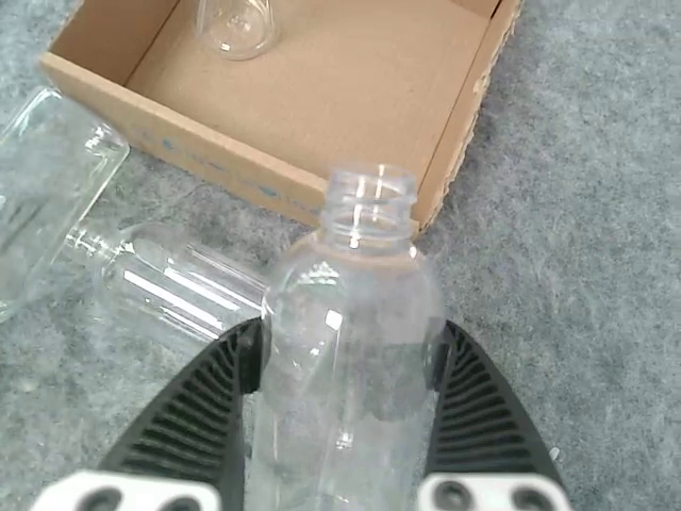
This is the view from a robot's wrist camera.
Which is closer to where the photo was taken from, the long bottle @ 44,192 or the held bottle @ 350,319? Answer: The held bottle.
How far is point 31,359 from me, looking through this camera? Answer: Approximately 20.5 cm.
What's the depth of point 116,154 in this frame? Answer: Approximately 24.1 cm.
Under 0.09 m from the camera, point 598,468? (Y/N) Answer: N.
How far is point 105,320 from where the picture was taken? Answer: Approximately 21.8 cm.
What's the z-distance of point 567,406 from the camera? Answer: Approximately 23.1 cm.
